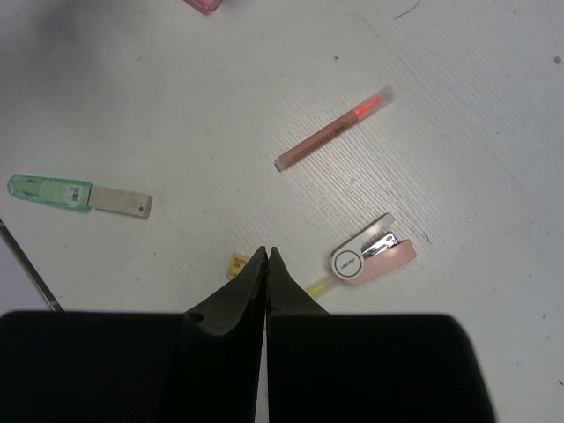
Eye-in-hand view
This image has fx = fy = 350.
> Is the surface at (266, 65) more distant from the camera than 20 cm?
yes
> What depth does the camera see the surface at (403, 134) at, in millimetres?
300 mm
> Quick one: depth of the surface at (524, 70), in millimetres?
295 mm
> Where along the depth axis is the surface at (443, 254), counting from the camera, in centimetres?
28.9 cm
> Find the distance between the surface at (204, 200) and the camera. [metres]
0.312 m
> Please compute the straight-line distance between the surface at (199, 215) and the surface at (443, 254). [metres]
0.214 m
